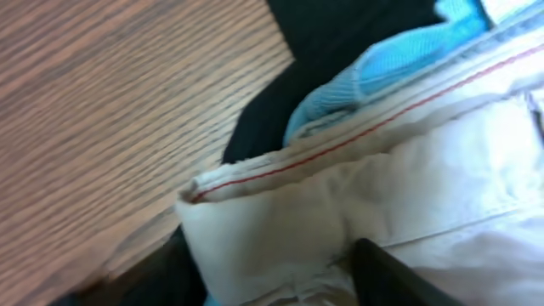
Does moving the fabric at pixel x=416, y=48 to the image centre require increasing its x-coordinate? no
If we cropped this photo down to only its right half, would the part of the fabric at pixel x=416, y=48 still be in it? yes
